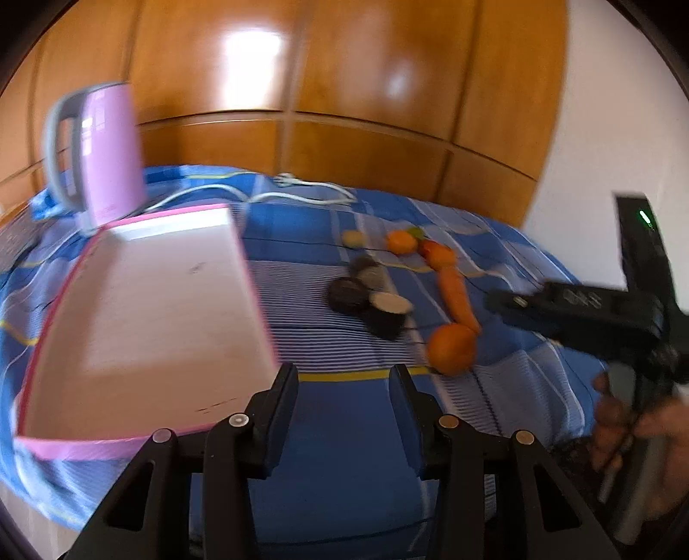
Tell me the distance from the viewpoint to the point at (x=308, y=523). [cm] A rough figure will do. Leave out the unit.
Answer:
10
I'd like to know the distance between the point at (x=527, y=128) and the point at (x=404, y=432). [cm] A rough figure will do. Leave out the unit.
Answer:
85
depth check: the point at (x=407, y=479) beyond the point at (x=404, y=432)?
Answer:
yes
